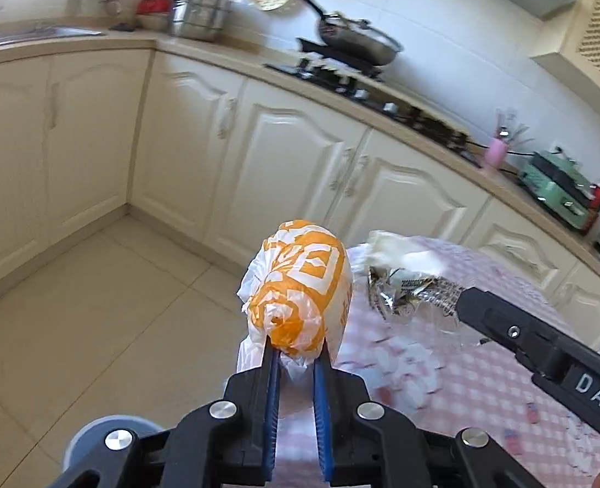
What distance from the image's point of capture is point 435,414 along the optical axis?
0.239 metres

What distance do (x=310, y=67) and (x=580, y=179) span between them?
41.27 inches

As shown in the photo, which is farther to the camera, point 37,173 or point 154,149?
point 154,149

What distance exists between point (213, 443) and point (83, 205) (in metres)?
1.296

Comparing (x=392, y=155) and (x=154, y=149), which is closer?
(x=392, y=155)

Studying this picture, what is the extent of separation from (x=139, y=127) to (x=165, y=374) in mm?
906

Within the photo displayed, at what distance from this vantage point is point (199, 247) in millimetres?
1321

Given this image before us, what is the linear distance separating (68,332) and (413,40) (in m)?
1.694

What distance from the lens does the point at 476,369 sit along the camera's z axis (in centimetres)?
30.3

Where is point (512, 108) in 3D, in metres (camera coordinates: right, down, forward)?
(0.916, -0.594, 1.173)

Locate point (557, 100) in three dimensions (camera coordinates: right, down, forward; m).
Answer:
(1.130, -0.646, 1.071)

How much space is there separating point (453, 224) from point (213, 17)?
1.289 m

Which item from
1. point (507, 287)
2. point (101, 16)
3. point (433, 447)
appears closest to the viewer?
point (433, 447)

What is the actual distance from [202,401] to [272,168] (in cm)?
74.3

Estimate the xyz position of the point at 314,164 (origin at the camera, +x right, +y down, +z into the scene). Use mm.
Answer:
(45, -241, 1016)

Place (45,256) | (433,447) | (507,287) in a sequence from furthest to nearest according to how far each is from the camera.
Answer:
(45,256) > (507,287) > (433,447)

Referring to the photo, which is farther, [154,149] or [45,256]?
[154,149]

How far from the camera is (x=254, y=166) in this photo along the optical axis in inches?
42.62

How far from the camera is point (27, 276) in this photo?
2.969 feet

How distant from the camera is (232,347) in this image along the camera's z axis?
1067mm

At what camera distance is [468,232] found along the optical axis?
36.95 inches

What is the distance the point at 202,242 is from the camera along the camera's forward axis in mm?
1300

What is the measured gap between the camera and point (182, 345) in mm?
999
